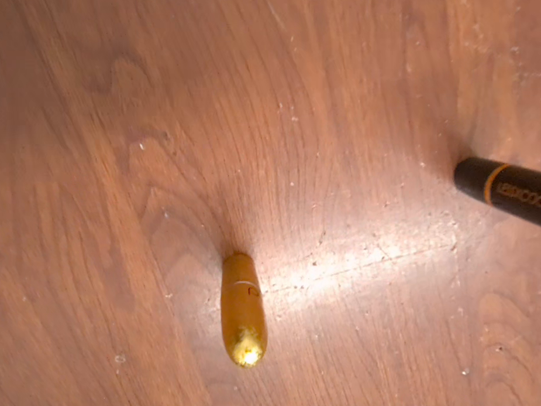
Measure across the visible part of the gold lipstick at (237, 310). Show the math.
True size ≈ 1.8 cm
Edges: (221, 312), (264, 307)
Apparent size = √((264 − 221)² + (312 − 307)²) = 43 px
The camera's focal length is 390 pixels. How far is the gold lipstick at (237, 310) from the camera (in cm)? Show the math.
Depth = focal length × true size / apparent size = 390 × 1.8 / 43 = 16.3 cm
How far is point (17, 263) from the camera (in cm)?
20.0
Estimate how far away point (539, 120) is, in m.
0.21
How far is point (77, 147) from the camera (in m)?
0.19
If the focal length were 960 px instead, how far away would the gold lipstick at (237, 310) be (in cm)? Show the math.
Depth = focal length × true size / apparent size = 960 × 1.8 / 43 = 40.2 cm
